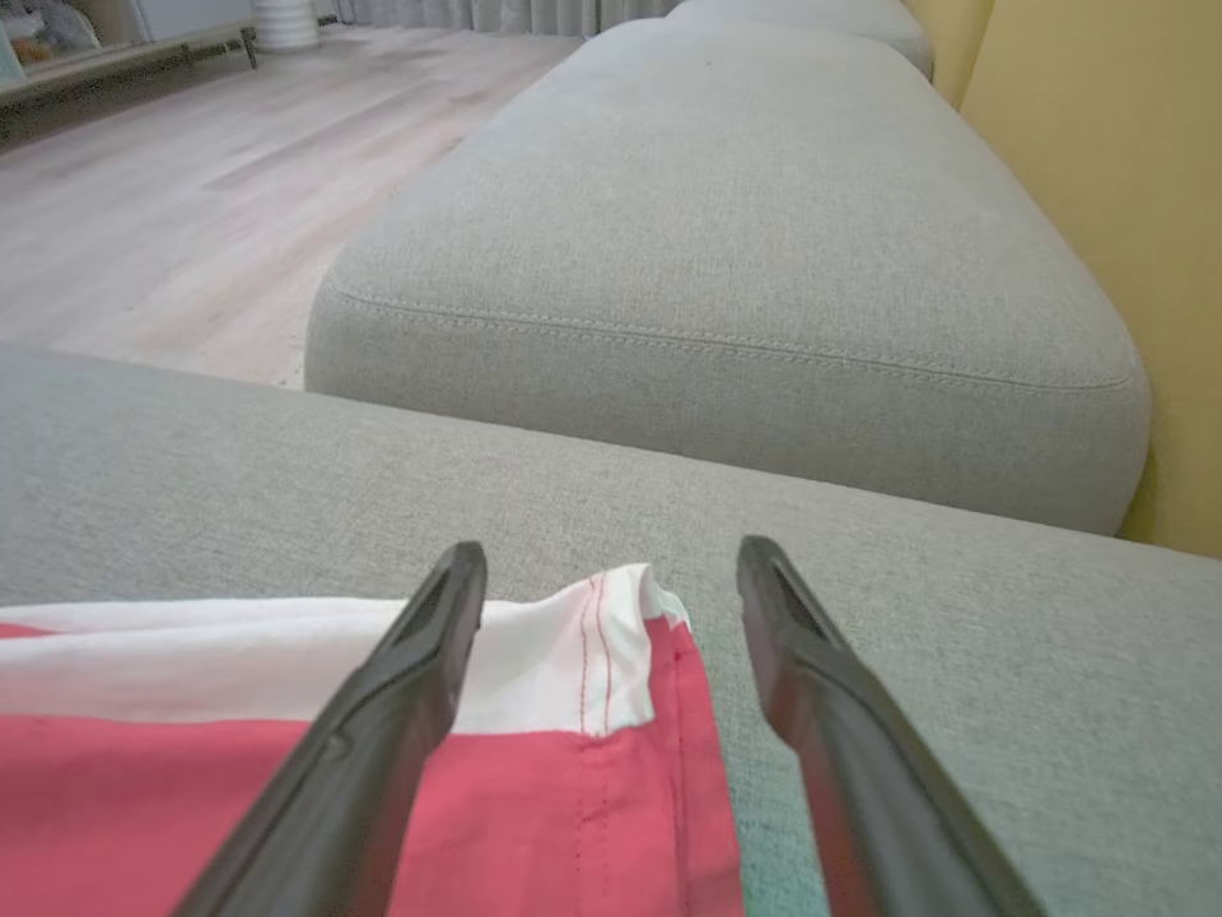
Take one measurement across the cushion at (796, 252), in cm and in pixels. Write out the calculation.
Physical size ~ 50.0 cm
Edge pixels: (415, 184), (1113, 309)
Size in pixels = sqrt((1113 - 415)**2 + (309 - 184)**2) = 709 px
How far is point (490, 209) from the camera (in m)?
0.438
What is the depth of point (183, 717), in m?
0.149
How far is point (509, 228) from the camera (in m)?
0.421
